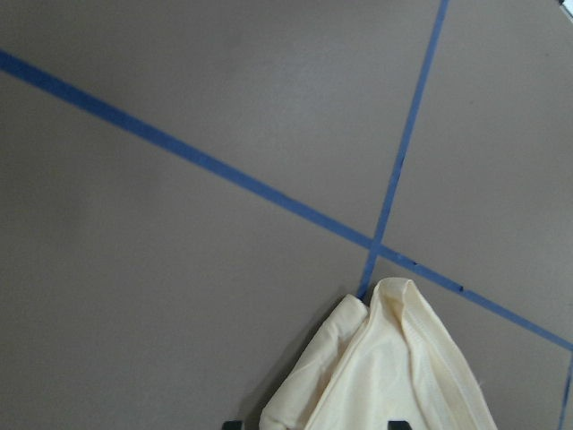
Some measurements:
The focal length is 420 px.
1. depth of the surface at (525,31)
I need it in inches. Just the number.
18.5
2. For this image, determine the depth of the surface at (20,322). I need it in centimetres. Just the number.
21.8
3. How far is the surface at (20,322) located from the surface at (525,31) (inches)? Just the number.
21.6
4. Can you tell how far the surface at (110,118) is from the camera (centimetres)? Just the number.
23.8
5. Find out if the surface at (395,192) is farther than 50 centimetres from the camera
No
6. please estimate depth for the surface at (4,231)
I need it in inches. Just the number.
8.4
